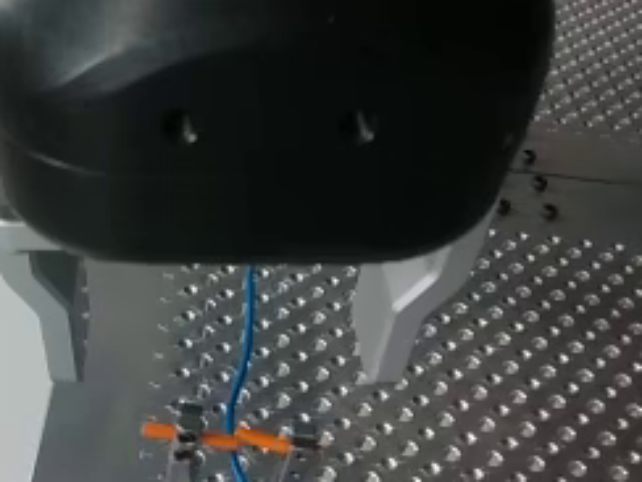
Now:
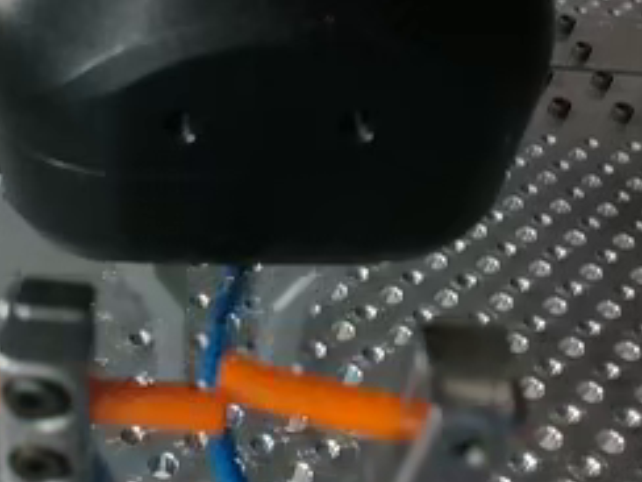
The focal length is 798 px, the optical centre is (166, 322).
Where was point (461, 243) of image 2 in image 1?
[447, 317]
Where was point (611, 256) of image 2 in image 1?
[555, 331]
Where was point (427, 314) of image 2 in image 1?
[418, 369]
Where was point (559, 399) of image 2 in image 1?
[504, 434]
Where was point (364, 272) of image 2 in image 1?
[372, 342]
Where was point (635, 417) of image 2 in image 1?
[557, 448]
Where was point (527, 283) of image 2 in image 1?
[491, 349]
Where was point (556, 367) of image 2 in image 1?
[505, 412]
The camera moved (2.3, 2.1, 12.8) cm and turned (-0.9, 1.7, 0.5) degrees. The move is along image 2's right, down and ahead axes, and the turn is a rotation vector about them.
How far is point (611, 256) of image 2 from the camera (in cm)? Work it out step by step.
Same point in image 1: (555, 331)
Lens distortion: small
Without the rotation = (555, 331) rotated by (0.9, -1.7, -0.5) degrees = (526, 315)
Disparity in x = 526 − 611 = -85 px
Pixels from centre = 526 − 166 = 360 px
Depth = (focal length × move right − pixels from centre × move ahead) ÷ disparity = (798 × 2.3 − 360 × 12.8) ÷ (-85) = (1835.4 − 4608) ÷ (-85) = -2772.6 ÷ (-85) = 32.6 cm
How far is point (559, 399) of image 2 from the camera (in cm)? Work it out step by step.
Same point in image 1: (504, 434)
Lens distortion: small
Without the rotation = (504, 434) rotated by (0.9, -1.7, -0.5) degrees = (477, 417)
Disparity in x = 477 − 559 = -82 px
Pixels from centre = 477 − 166 = 311 px
Depth = (focal length × move right − pixels from centre × move ahead) ÷ disparity = (798 × 2.3 − 311 × 12.8) ÷ (-82) = (1835.4 − 3980.8) ÷ (-82) = -2145.4 ÷ (-82) = 26.2 cm
